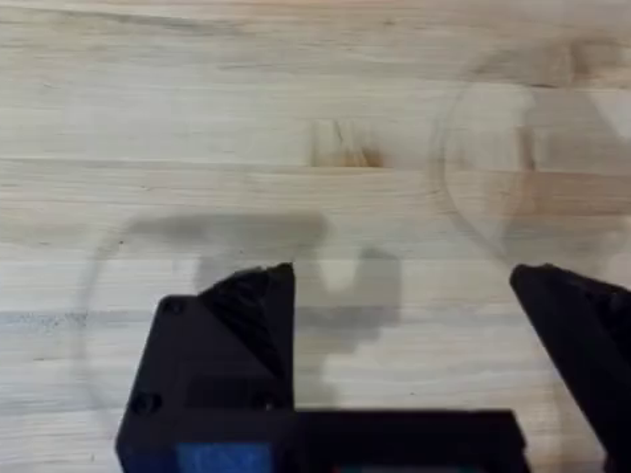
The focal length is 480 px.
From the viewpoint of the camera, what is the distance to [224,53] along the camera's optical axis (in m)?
0.459

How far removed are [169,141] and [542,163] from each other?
38.1cm

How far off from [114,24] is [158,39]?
0.135ft

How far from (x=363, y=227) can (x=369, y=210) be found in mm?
18

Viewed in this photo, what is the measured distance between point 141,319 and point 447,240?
0.309m

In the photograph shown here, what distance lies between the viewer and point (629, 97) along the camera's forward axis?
1.758 ft

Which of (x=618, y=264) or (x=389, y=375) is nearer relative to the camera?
(x=389, y=375)

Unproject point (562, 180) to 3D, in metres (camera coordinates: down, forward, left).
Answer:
(-0.058, 0.520, -0.259)

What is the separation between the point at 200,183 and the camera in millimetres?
452

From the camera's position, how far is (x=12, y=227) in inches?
16.59

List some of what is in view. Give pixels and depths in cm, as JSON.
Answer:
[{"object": "tabletop", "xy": [74, 130], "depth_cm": 43.3}]

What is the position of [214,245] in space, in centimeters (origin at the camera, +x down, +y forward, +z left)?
(0.9, 45.3, 9.6)

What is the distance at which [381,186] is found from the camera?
0.484 m

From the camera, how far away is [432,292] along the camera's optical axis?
1.611ft

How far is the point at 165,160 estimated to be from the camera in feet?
1.466

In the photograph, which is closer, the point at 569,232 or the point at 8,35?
the point at 8,35

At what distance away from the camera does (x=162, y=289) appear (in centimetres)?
44.4
